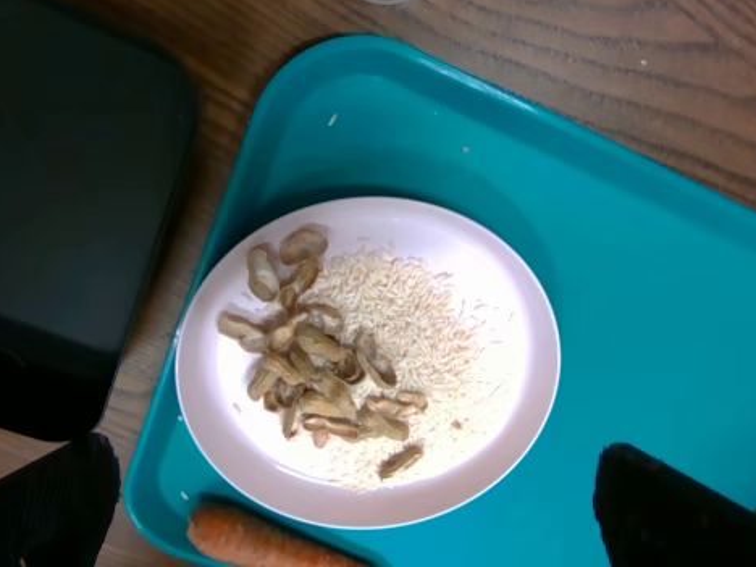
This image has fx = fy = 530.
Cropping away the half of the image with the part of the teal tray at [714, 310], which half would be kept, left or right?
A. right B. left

B

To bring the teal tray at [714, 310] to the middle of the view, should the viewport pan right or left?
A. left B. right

B

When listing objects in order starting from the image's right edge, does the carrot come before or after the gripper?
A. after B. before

A

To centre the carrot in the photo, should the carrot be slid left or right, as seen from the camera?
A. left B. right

B

